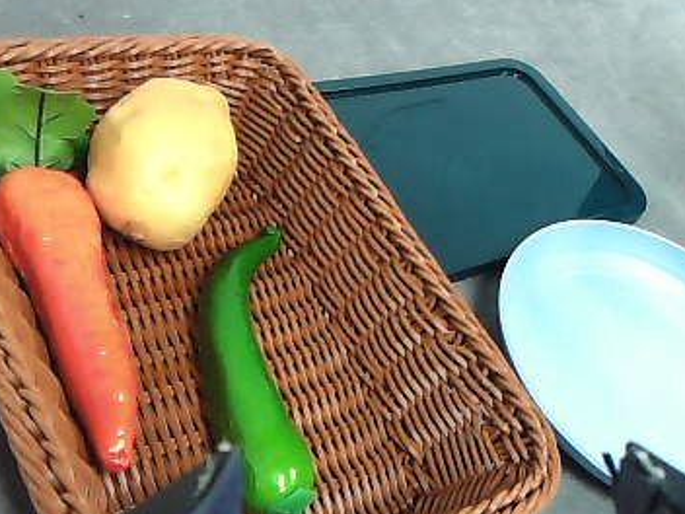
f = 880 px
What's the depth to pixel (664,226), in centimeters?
Pixel (664,226) sits 59.8 cm from the camera.

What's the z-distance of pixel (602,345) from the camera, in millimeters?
From where the picture was taken, pixel (602,345) is about 499 mm away.

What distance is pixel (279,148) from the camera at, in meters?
Pixel (279,148) appears at a camera distance of 0.470 m.

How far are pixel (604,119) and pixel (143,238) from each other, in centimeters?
In the real scene, pixel (604,119) and pixel (143,238) are separated by 39.8 cm, point to point.

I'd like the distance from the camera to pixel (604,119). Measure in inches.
Pixel (604,119) lies at roughly 26.0 in from the camera.

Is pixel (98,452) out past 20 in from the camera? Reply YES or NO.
NO

